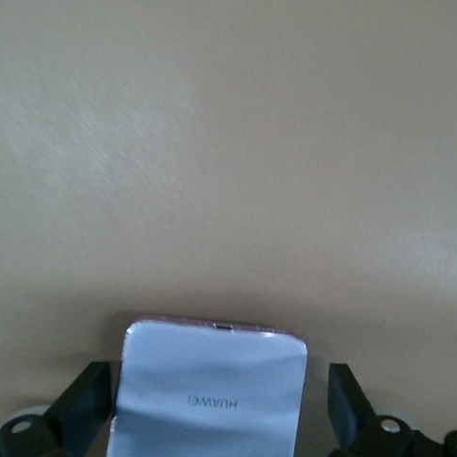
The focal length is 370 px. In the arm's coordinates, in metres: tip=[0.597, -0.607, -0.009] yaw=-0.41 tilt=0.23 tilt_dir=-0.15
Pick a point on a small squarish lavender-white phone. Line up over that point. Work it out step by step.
Small squarish lavender-white phone: at (209, 389)
Going straight down, the gripper lands at: (220, 372)
Error right in the picture ≈ -0.008 m
Error up in the picture ≈ 0.005 m (as if seen from straight overhead; perspective puts the point's pixel below the landing spot)
Picture right, in the arm's axes = (cos(yaw), sin(yaw)) = (cos(-0.41), sin(-0.41)) = (0.917, -0.399)
Picture up, in the arm's axes = (-sin(yaw), cos(yaw)) = (0.399, 0.917)
Move = error right * picture right + error up * picture up = -0.008 * (0.917, -0.399) + 0.005 * (0.399, 0.917) = (-0.005, 0.008) m
New position = tip + move = (0.597, -0.607) + (-0.005, 0.008) = (0.592, -0.599) m
Length of the move = sqrt((-0.005)^2 + 0.008^2) = 0.009 m
Lined up before moving (within 0.02 m)? 0.009 < 0.02, so yes
